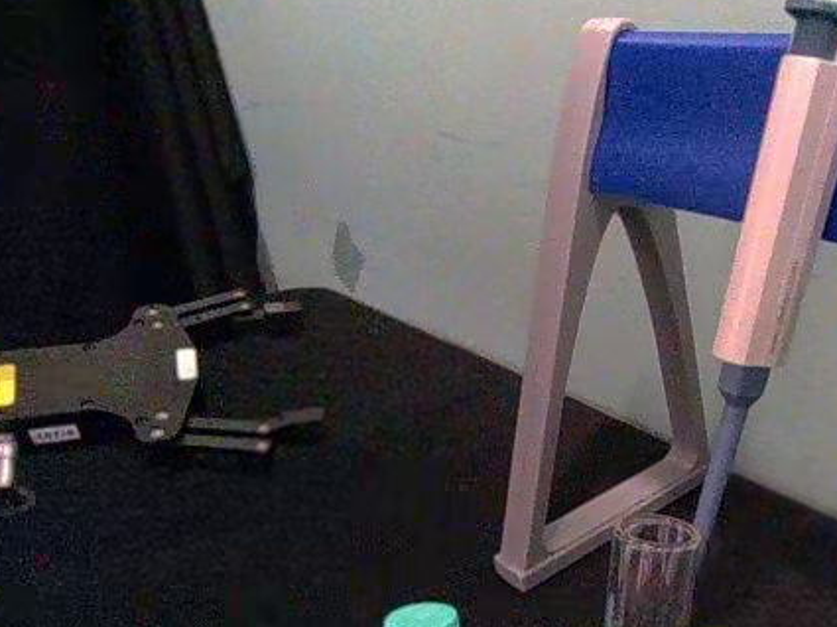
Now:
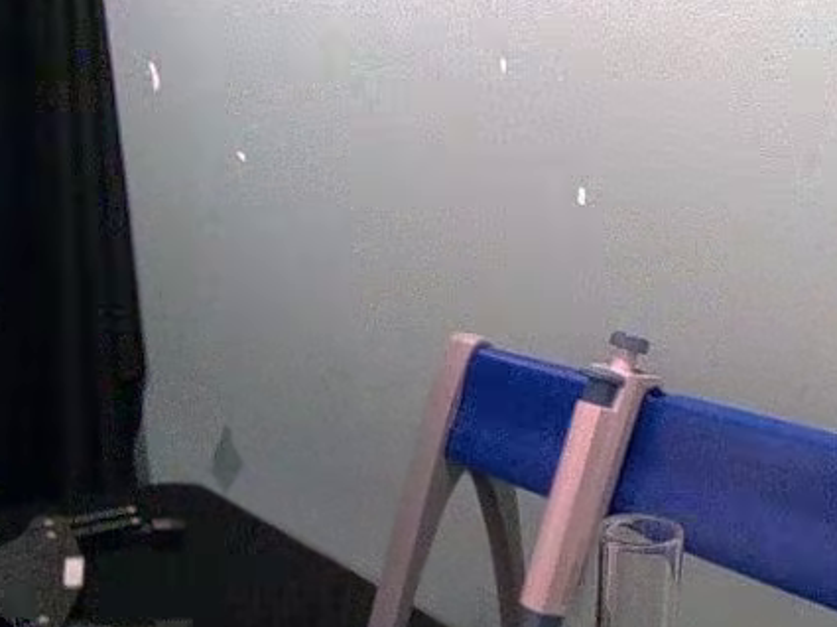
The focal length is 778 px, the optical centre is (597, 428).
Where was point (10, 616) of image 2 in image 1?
[128, 413]
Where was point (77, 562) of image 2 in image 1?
[190, 354]
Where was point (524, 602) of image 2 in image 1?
[719, 355]
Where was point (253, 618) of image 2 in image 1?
[395, 413]
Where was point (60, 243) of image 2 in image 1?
[136, 31]
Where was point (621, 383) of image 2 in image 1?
out of view
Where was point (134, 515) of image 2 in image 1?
[243, 300]
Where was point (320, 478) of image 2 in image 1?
[445, 262]
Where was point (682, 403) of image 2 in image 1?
out of view
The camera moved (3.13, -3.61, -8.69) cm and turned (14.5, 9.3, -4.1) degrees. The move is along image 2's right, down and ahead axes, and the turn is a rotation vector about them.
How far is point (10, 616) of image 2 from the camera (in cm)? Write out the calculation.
Match in image 1: (128, 413)
Lens distortion: small
With the camera's turn undone = (128, 413) rotated by (-14.5, -9.3, 4.1) degrees = (-84, 580)
Parallax in x = -84 - 10 = -94 px
Pixels from centre = -84 - 597 = -681 px
Depth = (focal length * move right - pixels from centre * move ahead) / parallax = (778 * 3.13 - (-681) * (-8.69)) / (-94) = (2435.14 - 5917.89) / (-94) = -3482.75 / (-94) = 37.1 cm
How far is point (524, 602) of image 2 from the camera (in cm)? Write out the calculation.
Match in image 1: (719, 355)
Lens distortion: small
With the camera's turn undone = (719, 355) rotated by (-14.5, -9.3, 4.1) degrees = (590, 558)
Parallax in x = 590 - 524 = 66 px
Pixels from centre = 590 - 597 = -7 px
Depth = (focal length * move right - pixels from centre * move ahead) / parallax = (778 * 3.13 - (-7) * (-8.69)) / 66 = (2435.14 - 60.83) / 66 = 2374.31 / 66 = 36.0 cm
